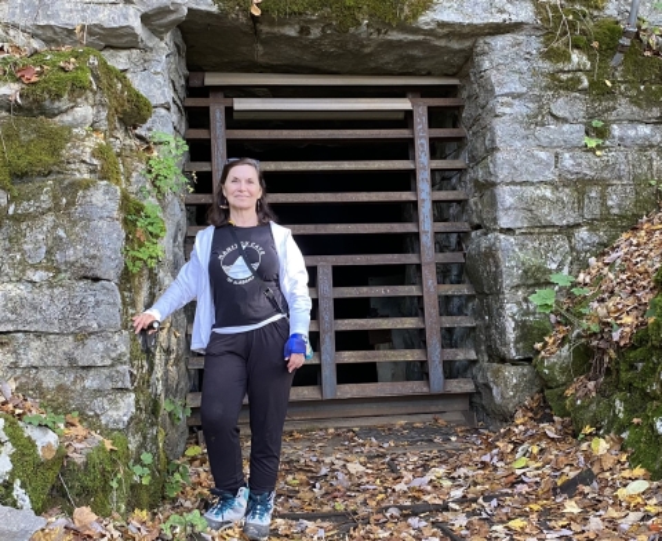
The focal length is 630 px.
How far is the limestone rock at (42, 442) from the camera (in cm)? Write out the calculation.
Edges: (24, 423), (48, 459)
Physical size ~ 16.7 cm
Size in pixels = sqrt((48 - 24)**2 + (459 - 423)**2) = 43 px
Depth = focal length * physical size / size in pixels = 630 * 16.7 / 43 = 244.7 cm
